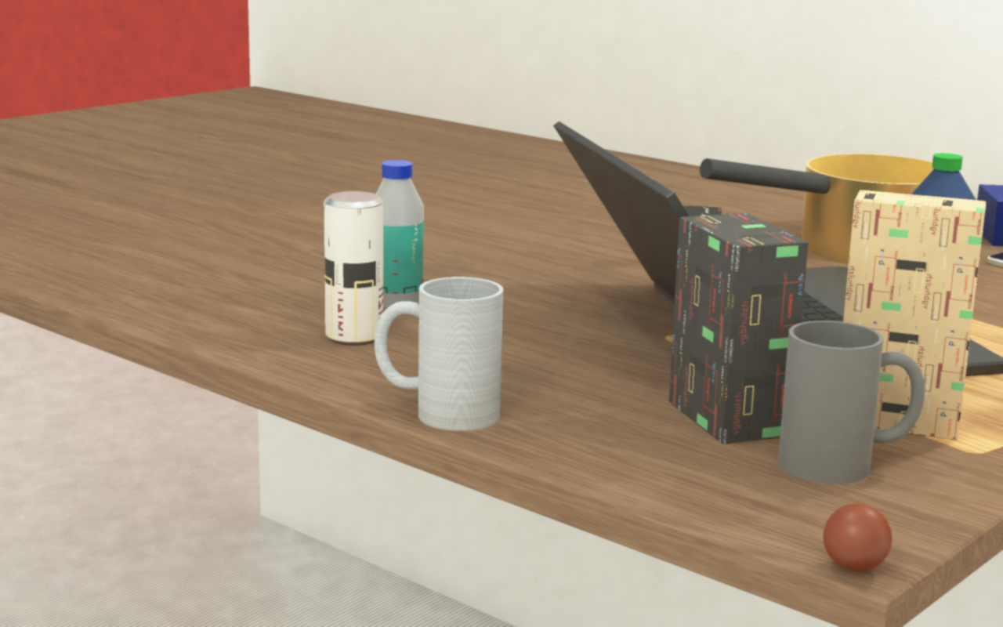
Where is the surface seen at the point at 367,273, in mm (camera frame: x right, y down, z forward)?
(-120, -36, 1397)

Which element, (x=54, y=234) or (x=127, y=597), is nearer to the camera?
(x=54, y=234)

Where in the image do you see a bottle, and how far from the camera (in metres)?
(401, 233), 1.509 metres

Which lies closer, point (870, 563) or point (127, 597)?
point (870, 563)

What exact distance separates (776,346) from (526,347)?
296mm

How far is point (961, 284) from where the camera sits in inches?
46.89

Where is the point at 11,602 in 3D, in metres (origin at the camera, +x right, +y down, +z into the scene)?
(-0.863, 0.508, 2.729)

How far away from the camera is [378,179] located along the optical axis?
209.8 cm

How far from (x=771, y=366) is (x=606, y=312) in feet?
1.163

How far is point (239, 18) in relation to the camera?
5119mm

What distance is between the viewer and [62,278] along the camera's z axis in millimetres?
1604

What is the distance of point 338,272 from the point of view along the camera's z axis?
139.5 centimetres

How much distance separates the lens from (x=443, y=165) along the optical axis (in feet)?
7.209

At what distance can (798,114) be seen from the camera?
2115 mm

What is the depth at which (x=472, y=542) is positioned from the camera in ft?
8.914

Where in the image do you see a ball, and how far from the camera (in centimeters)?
(857, 538), 97.8 centimeters

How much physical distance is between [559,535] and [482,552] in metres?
0.189

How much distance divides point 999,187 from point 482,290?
2.941 feet

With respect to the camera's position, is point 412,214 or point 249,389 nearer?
point 249,389
